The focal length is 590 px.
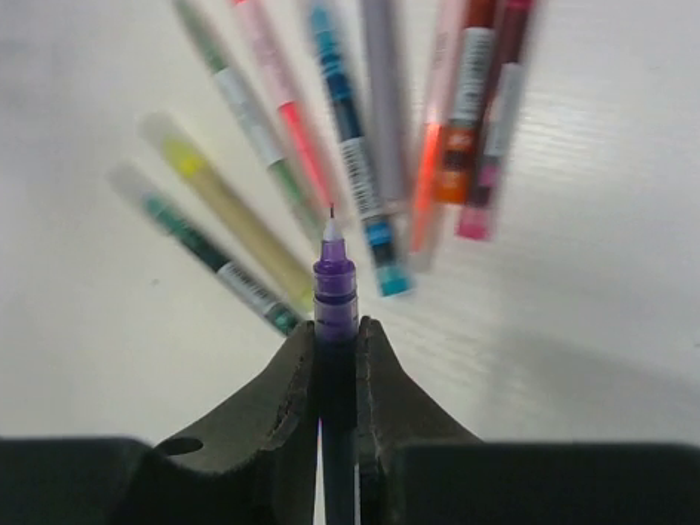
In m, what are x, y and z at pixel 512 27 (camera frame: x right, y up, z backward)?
(0.052, 0.076, -0.187)

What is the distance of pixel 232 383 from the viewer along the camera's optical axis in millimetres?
262

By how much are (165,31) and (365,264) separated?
0.148 metres

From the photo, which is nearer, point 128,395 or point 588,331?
point 588,331

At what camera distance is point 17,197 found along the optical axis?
334mm

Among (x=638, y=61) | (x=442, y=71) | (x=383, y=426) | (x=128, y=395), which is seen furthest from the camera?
(x=128, y=395)

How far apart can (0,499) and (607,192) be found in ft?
0.596

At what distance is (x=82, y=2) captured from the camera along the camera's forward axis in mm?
297

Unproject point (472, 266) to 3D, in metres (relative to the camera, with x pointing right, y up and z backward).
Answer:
(0.043, -0.001, -0.204)

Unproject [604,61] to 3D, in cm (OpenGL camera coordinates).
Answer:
(7.9, 6.2, -17.9)

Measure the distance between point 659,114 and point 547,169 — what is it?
1.41 inches

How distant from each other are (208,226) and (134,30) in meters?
0.104

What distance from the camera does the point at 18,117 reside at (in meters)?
0.329

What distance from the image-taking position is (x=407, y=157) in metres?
0.211

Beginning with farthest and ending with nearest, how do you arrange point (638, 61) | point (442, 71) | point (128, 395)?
point (128, 395), point (442, 71), point (638, 61)

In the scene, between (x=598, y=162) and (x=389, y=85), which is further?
(x=389, y=85)

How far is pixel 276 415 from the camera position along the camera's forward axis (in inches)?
3.46

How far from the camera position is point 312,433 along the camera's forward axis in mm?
83

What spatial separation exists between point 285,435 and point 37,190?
0.300m

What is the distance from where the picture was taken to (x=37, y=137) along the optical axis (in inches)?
12.64

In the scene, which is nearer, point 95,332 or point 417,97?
point 417,97

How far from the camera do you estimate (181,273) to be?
273mm

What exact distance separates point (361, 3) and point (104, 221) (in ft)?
0.559
